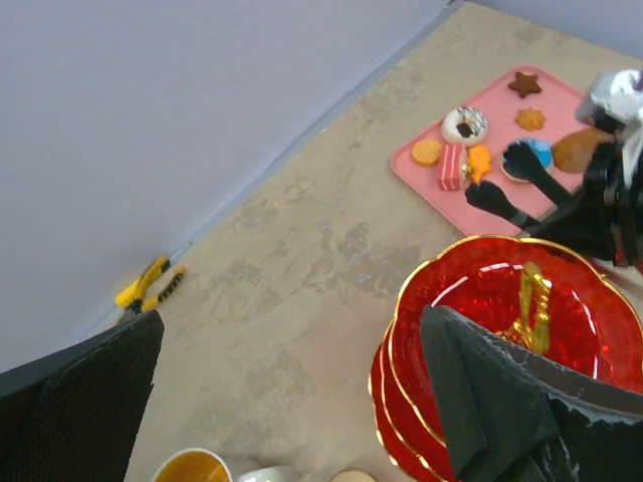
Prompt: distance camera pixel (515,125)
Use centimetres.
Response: 66.7 centimetres.

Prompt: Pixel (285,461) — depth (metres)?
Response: 0.499 metres.

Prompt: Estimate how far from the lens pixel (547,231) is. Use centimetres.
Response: 42.7 centimetres.

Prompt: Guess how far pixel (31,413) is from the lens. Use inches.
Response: 3.0 inches.

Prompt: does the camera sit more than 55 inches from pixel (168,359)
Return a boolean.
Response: False

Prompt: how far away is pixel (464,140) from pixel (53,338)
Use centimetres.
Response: 66.8 centimetres.

